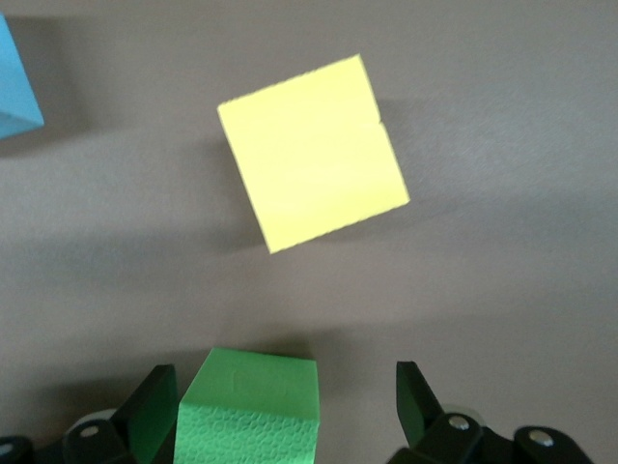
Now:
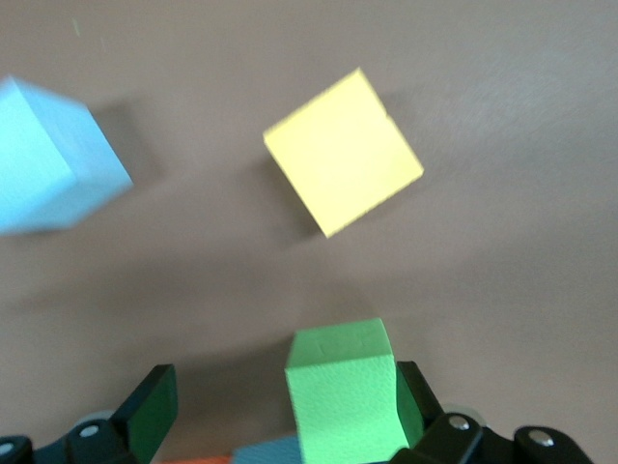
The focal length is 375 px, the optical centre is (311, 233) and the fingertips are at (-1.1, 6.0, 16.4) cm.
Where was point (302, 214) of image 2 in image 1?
[249, 216]
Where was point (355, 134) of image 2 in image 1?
[336, 133]
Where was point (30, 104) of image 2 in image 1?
out of view
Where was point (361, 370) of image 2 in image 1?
[274, 430]
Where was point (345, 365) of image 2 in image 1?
[256, 418]
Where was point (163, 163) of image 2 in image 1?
[91, 112]
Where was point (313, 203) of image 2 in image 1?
[262, 206]
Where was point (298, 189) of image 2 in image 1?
[248, 185]
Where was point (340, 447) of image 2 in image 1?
out of view
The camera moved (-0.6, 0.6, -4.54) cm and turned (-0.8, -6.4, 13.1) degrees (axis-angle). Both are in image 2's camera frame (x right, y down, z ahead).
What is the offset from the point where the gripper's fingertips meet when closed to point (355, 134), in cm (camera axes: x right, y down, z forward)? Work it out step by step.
Same point in image 1: (336, 133)
Lens distortion: small
Without the rotation = (336, 133) rotated by (0.8, 6.4, -13.1) degrees = (354, 118)
Disparity in y = 118 − 134 = -16 px
Pixels from centre = 118 − 233 = -115 px
Depth = (focal length × move down − pixels from centre × move ahead) ÷ disparity = (375 × 0.6 − (-115) × (-4.54)) ÷ (-16) = (225 − 522.1) ÷ (-16) = -297.1 ÷ (-16) = 18.6 cm
Right of the camera = (x − centre x) × depth ÷ focal length = (355 − 311) × 18.6 ÷ 375 = 2.2 cm
Down from the camera = (y − centre y) × depth ÷ focal length = (134 − 233) × 18.6 ÷ 375 = -4.9 cm
From the fingertips = (right, down, depth) − fingertips = (2.2, -4.9, 18.6) − (-1.1, 6.0, 16.4) = (3.3, -10.9, 2.2) cm
Would the fingertips close on that exact spot? no
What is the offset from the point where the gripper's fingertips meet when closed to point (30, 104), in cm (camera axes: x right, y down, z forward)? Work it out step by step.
Same point in image 1: out of view, so can't triangulate
Estimated depth ≈ 19.7 cm
Right of the camera = (x − centre x) × depth ÷ focal length = (30 − 311) × 19.7 ÷ 375 = -14.8 cm
Down from the camera = (y − centre y) × depth ÷ focal length = (104 − 233) × 19.7 ÷ 375 = -6.8 cm
From the fingertips = (right, down, depth) − fingertips = (-14.8, -6.8, 19.7) − (-1.1, 6.0, 16.4) = (-13.7, -12.8, 3.3) cm
Would the fingertips close on that exact spot? no
